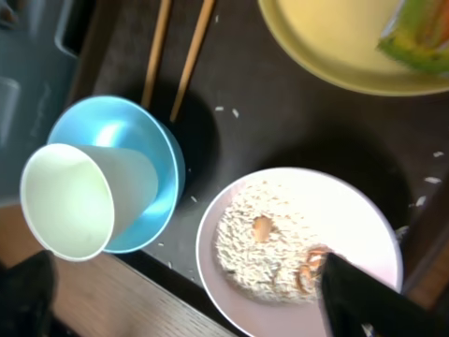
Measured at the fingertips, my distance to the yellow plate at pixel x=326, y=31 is 19.4 centimeters.
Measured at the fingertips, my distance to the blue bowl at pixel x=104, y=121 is 18.2 centimeters.
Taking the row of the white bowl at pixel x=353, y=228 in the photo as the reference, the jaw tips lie below it.
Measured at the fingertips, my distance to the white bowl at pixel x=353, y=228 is 14.5 centimeters.
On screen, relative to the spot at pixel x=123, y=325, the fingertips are higher.
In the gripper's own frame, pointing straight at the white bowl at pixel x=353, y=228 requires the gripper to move down.
